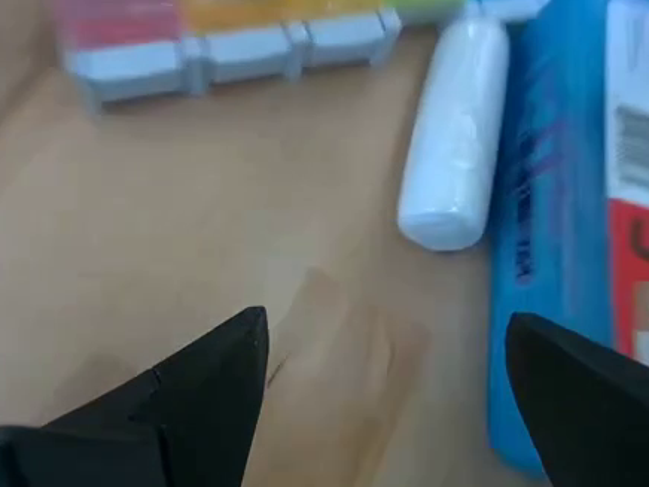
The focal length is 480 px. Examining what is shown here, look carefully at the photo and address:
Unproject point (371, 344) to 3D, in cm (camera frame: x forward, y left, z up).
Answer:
(14.3, -1.4, -3.0)

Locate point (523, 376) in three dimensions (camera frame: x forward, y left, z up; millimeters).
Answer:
(94, -40, -26)

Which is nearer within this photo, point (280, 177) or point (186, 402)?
point (186, 402)

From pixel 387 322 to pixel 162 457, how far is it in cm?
9.6

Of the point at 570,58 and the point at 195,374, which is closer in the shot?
the point at 195,374

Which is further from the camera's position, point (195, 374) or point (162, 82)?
point (162, 82)

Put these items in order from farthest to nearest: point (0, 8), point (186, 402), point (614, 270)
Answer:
1. point (0, 8)
2. point (614, 270)
3. point (186, 402)

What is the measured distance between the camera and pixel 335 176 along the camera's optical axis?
0.16m

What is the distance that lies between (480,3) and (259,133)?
8.8 cm

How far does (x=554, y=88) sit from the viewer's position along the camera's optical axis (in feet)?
0.48

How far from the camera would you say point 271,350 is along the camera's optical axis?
5.41 inches

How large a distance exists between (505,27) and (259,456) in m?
0.16

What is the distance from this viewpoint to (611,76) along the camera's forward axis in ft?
0.45

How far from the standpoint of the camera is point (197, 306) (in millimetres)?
137

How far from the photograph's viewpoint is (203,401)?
0.227ft

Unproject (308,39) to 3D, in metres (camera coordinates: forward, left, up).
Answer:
(0.149, 0.005, 0.063)

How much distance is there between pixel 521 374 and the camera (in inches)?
3.75

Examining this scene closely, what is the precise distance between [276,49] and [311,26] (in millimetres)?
14

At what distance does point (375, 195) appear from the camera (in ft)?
0.51

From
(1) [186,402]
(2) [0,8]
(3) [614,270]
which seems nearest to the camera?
(1) [186,402]

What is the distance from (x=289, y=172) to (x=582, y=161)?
0.280 ft

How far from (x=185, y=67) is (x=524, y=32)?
4.61 inches

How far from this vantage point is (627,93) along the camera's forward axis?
0.14 meters
